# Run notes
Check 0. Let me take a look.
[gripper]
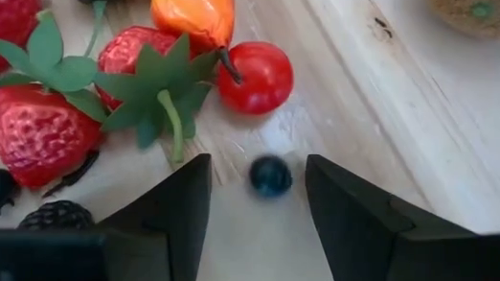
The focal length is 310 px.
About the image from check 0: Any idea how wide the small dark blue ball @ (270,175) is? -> about 0.014 meters
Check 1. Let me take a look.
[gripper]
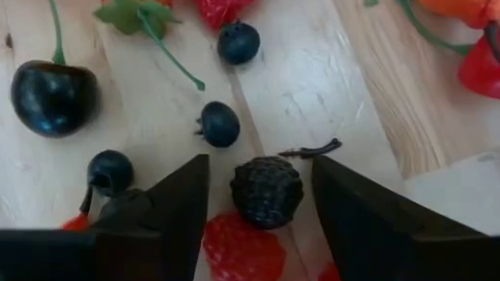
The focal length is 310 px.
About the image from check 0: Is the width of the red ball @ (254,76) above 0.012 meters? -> yes
